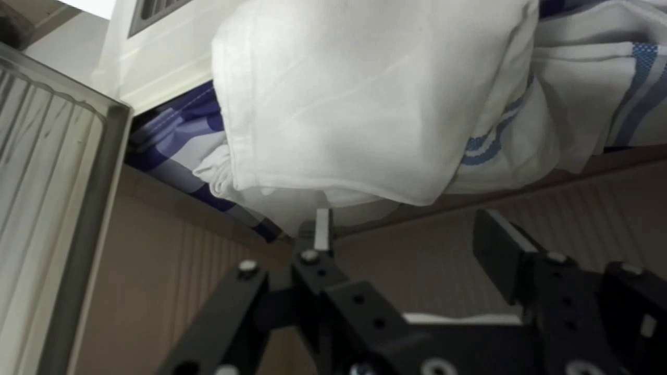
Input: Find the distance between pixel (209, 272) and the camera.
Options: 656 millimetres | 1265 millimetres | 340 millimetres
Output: 340 millimetres
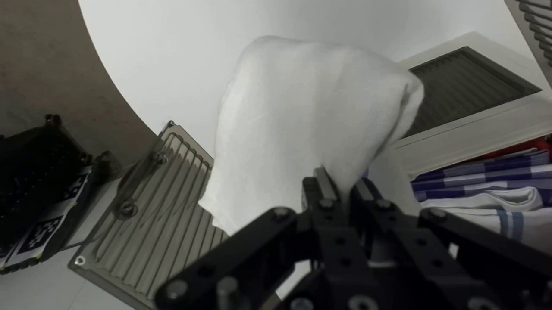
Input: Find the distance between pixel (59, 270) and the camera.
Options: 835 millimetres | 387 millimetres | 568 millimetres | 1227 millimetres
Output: 1227 millimetres
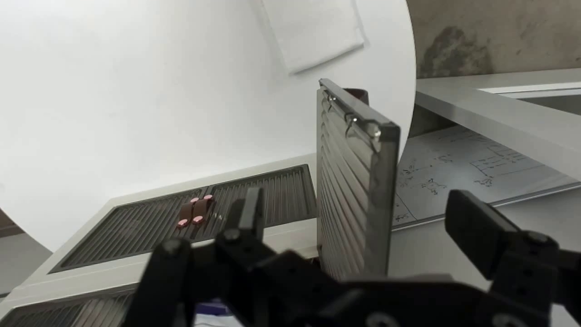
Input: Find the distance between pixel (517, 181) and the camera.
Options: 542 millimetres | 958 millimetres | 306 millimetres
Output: 958 millimetres
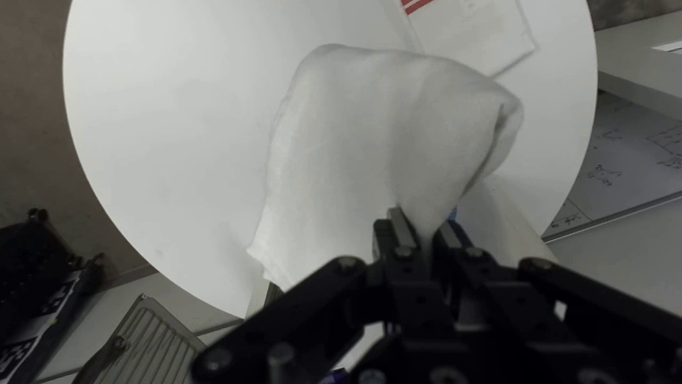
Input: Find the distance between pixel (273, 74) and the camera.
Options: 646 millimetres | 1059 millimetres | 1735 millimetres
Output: 646 millimetres
